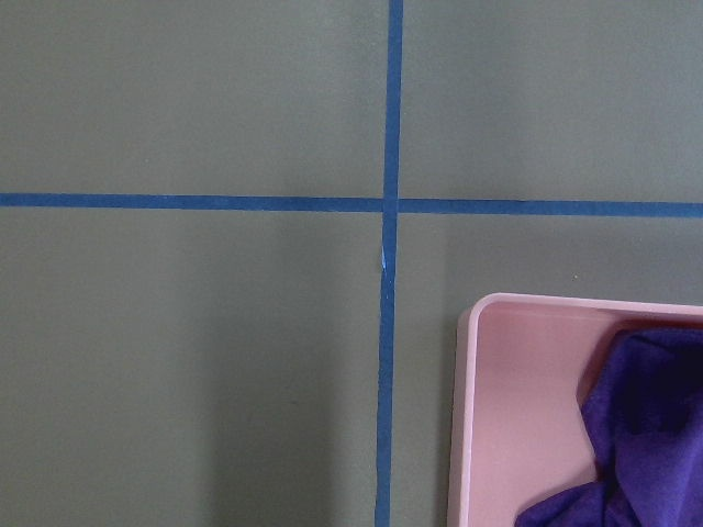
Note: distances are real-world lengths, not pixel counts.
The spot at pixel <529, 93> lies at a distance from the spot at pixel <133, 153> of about 28.9 centimeters.
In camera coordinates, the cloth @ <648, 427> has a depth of 31.9 centimeters.
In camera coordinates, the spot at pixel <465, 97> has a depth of 36.0 centimeters.
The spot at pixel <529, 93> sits 35.7 centimeters from the camera.
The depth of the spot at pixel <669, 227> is 34.6 centimeters.
